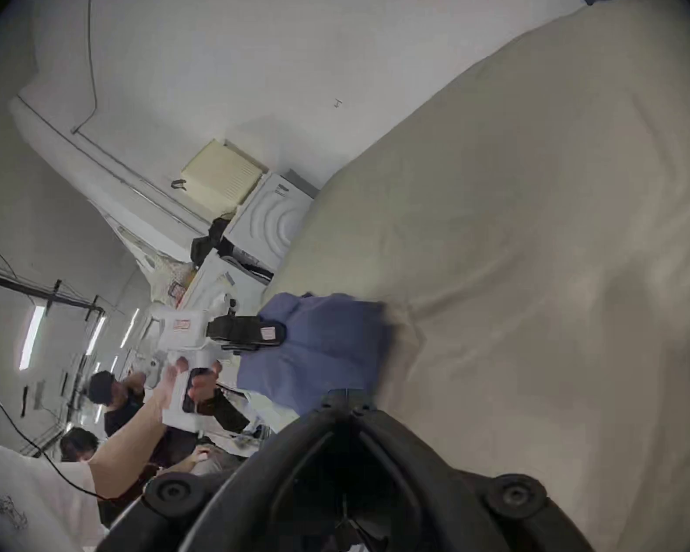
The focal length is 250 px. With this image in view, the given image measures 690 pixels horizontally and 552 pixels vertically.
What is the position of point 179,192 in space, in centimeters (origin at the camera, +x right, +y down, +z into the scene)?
(-147.5, -75.8, 183.3)

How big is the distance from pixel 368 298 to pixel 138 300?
212.12 inches

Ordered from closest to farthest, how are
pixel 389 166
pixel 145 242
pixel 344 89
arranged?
pixel 389 166, pixel 344 89, pixel 145 242

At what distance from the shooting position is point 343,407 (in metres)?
0.088

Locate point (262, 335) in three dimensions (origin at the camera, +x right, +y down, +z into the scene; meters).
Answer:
(-0.117, 0.083, 0.333)

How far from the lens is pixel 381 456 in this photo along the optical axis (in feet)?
0.200

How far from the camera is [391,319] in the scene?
289 mm

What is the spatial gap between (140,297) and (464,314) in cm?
552.9

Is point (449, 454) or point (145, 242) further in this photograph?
point (145, 242)

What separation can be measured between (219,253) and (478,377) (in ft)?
4.316

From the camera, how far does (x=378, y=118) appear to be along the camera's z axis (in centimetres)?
103.1

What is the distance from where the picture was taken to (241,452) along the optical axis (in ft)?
4.245

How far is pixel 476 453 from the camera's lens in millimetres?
131

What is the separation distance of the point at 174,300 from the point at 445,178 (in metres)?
1.309

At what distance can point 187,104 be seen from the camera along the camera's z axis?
4.082 feet

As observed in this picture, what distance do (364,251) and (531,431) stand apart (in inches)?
15.07

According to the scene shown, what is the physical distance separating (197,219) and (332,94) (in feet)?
5.126

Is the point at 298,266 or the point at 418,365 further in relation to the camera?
the point at 298,266

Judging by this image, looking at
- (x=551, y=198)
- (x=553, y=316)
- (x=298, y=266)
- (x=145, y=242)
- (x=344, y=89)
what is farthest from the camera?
(x=145, y=242)

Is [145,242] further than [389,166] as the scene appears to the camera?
Yes

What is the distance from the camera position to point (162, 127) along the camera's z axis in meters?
1.470

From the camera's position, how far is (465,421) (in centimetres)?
15.4

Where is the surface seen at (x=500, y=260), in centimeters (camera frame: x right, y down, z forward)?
(14.7, -1.6, 20.5)
